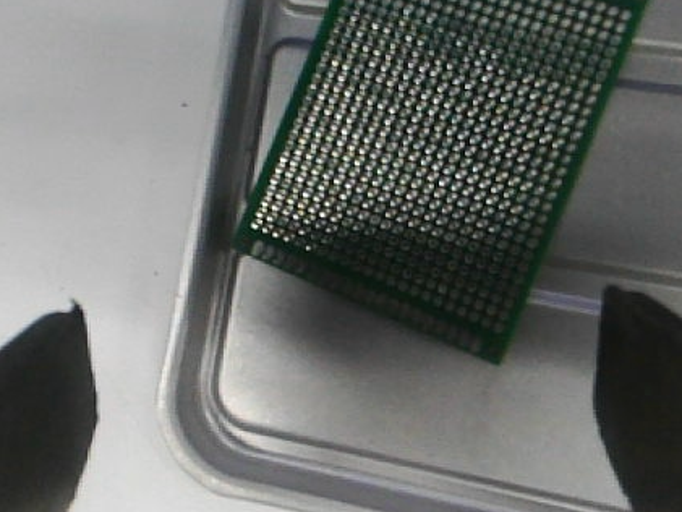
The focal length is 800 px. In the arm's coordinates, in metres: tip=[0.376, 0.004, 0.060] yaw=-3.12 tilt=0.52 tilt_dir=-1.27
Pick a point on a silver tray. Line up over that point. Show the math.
Silver tray: pixel (303, 401)
Where the gripper would land: (384, 330)
Gap right in the image: about -0.017 m
Gap up in the image: about -0.015 m
Image right, in the arm's axes = (cos(yaw), sin(yaw)) = (cos(-3.12), sin(-3.12)) = (-1.000, -0.022)
Image up, in the arm's axes = (-sin(yaw), cos(yaw)) = (0.022, -1.000)
Move = gap right * image right + gap up * image up = -0.017 * (-1.000, -0.022) + (-0.015) * (0.022, -1.000) = (0.017, 0.015) m
Goal = tip + move = (0.376, 0.004) + (0.017, 0.015) = (0.393, 0.019) m
Distance to move = sqrt(0.017^2 + 0.015^2) = 0.023 m
Lined up before the move (within 0.02 m)? 0.023 >= 0.02, so no
